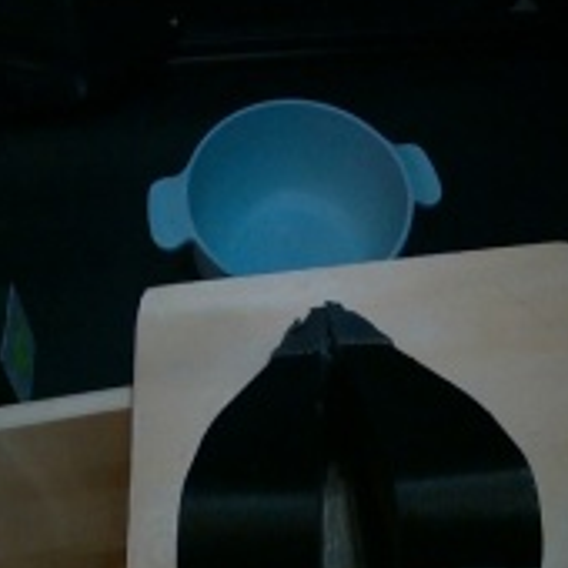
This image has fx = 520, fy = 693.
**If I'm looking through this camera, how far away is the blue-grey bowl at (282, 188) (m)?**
0.365 metres

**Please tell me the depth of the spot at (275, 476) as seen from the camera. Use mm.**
76 millimetres

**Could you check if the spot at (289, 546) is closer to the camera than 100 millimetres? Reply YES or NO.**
YES

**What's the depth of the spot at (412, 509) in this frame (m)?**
0.071 metres

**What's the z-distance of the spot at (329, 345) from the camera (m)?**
0.121 metres

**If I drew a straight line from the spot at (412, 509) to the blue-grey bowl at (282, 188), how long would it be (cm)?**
30.3 centimetres

